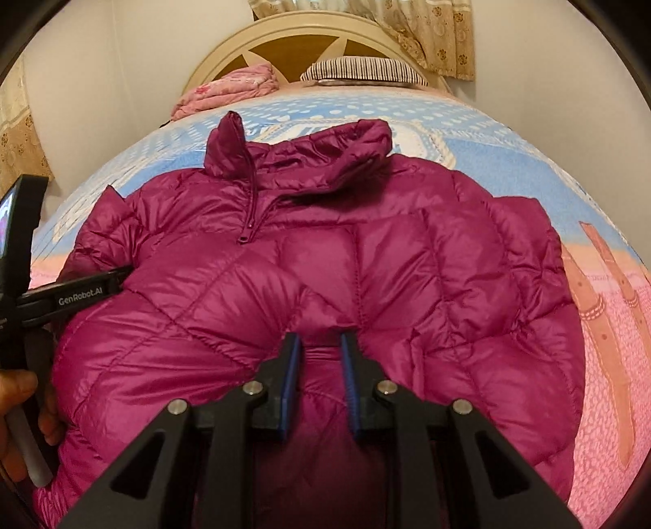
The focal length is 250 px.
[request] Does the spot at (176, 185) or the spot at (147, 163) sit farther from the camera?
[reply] spot at (147, 163)
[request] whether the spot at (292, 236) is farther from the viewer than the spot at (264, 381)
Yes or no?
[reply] Yes.
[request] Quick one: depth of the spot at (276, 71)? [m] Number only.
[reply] 1.148
